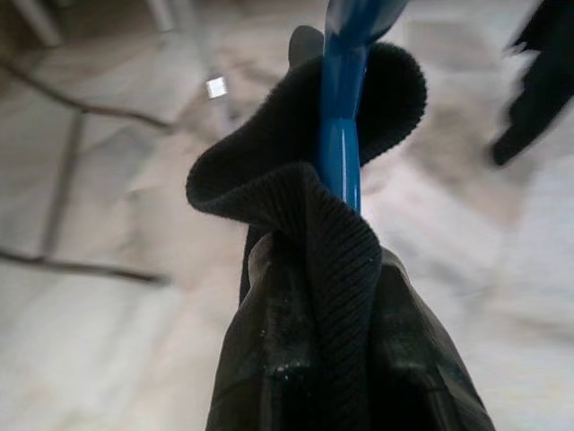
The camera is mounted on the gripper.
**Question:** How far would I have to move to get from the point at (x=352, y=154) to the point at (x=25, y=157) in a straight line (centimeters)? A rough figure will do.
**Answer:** Looks like 111 cm.

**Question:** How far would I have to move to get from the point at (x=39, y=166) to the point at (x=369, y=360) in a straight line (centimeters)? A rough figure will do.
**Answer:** Looks like 109 cm.

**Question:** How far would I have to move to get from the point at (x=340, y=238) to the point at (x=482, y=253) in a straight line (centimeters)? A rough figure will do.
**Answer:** Looks like 83 cm.

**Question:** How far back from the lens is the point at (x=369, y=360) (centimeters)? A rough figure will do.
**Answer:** It's roughly 6 cm from the lens.

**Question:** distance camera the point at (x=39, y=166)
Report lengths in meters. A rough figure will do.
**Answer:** 0.92 m from the camera.

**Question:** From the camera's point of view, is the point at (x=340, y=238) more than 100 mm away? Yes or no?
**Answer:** no

